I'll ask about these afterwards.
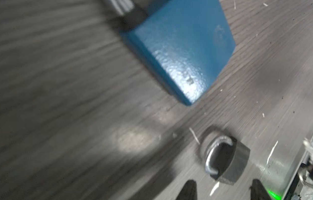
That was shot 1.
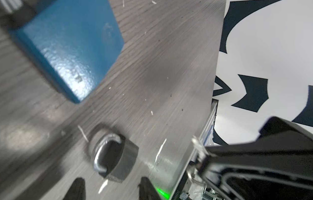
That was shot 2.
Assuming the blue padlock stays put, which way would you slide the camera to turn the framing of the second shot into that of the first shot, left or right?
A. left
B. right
A.
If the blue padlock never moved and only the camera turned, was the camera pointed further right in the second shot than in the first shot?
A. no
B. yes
B.
